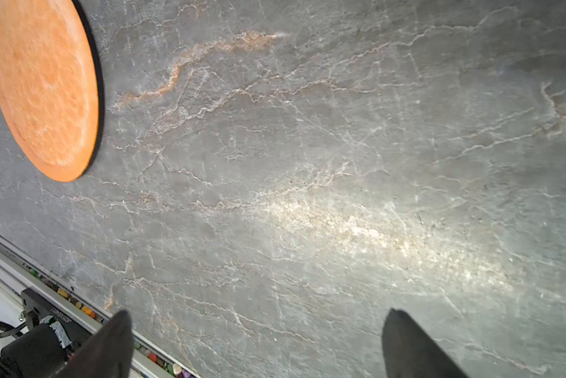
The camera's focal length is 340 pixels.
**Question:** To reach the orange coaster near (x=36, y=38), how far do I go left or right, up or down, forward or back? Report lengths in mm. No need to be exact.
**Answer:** 220 millimetres left, 26 millimetres up and 278 millimetres forward to get there.

